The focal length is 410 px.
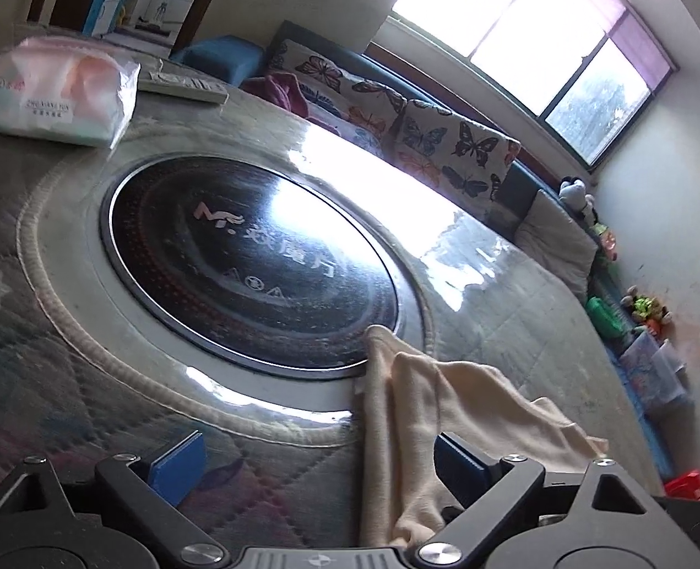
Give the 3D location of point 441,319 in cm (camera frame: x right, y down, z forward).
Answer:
(7.9, 2.9, 34.3)

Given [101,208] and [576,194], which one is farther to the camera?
[576,194]

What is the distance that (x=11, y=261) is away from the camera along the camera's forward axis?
156 mm

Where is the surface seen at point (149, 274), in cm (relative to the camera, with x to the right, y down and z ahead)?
(-11.1, -0.8, 20.9)

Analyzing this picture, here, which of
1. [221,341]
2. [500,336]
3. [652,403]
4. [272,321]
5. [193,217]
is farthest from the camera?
[652,403]

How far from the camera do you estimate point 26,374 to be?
12.6cm

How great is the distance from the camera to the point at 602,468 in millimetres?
87

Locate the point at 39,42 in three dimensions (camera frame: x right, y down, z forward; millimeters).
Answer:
(-226, -197, 202)

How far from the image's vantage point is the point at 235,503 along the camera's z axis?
143 millimetres

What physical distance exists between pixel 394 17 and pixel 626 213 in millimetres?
2054

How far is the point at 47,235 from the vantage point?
184mm

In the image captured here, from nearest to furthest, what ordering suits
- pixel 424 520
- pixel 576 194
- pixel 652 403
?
pixel 424 520 → pixel 652 403 → pixel 576 194

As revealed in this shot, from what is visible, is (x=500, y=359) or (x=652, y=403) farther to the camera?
(x=652, y=403)

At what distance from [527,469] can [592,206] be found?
2.667 metres

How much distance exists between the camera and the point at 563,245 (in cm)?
211.0

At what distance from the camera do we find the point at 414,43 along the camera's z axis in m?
2.243

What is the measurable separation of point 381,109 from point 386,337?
1.678m

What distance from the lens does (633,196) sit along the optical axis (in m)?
2.432

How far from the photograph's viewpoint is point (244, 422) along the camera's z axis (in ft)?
0.569

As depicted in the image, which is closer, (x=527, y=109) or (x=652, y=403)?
(x=652, y=403)

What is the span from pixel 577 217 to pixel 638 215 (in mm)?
651

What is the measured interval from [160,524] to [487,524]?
0.209ft

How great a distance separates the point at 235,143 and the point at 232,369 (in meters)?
0.271
